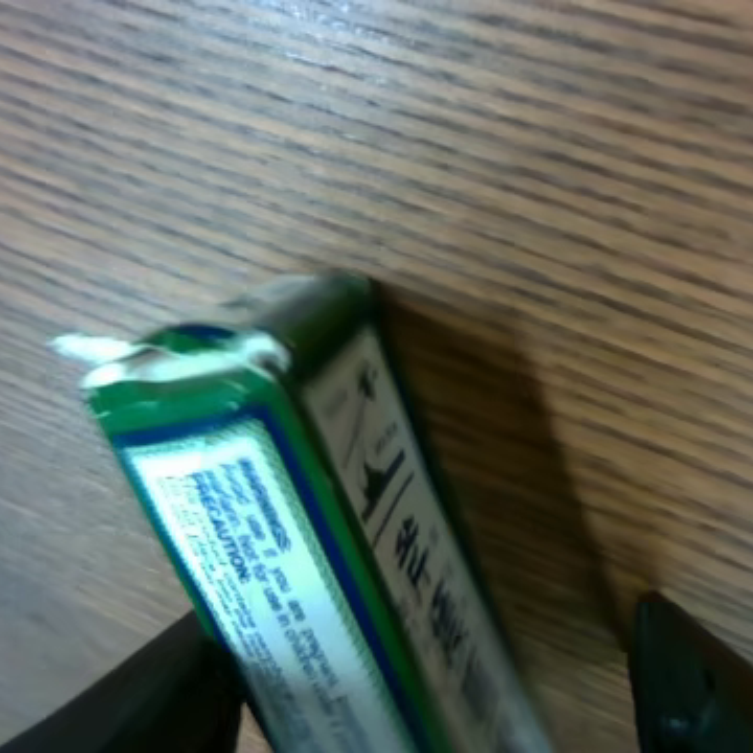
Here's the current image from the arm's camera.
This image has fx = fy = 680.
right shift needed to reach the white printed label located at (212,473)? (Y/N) N
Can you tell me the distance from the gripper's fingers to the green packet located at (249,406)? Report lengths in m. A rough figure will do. 0.05 m in a straight line.
